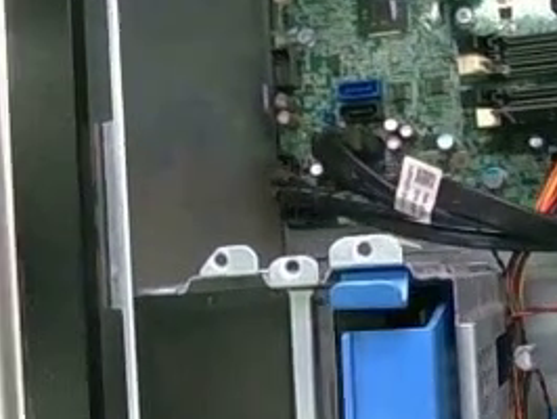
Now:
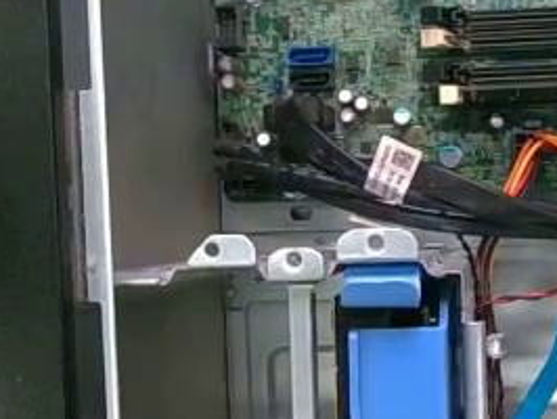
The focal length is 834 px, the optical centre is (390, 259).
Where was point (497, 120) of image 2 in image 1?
[536, 140]
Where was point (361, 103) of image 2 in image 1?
[406, 131]
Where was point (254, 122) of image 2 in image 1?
[309, 154]
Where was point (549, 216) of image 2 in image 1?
out of view
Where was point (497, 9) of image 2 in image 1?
[535, 33]
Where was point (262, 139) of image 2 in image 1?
[316, 169]
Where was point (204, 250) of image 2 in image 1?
[214, 260]
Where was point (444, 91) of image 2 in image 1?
[482, 114]
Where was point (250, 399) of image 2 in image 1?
hidden
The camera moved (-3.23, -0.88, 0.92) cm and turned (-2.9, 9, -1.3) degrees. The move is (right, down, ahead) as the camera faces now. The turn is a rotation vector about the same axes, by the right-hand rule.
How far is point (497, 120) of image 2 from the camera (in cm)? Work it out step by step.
In image 1: (536, 140)
Lens distortion: small
With the camera's turn undone = (536, 140) rotated by (2.9, -9, 1.3) degrees = (407, 101)
Parallax in x = 407 − 497 = -90 px
Pixels from centre = 407 − 390 = 17 px
Depth = (focal length × move right − pixels from centre × move ahead) ÷ parallax = (834 × (-3.23) − 17 × 0.92) ÷ (-90) = (-2693.82 − 15.64) ÷ (-90) = -2709.46 ÷ (-90) = 30.1 cm
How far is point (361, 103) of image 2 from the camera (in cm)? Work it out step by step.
In image 1: (406, 131)
Lens distortion: small
With the camera's turn undone = (406, 131) rotated by (2.9, -9, 1.3) degrees = (277, 85)
Parallax in x = 277 − 361 = -84 px
Pixels from centre = 277 − 390 = -113 px
Depth = (focal length × move right − pixels from centre × move ahead) ÷ parallax = (834 × (-3.23) − (-113) × 0.92) ÷ (-84) = (-2693.82 − (-103.96)) ÷ (-84) = -2589.86 ÷ (-84) = 30.8 cm
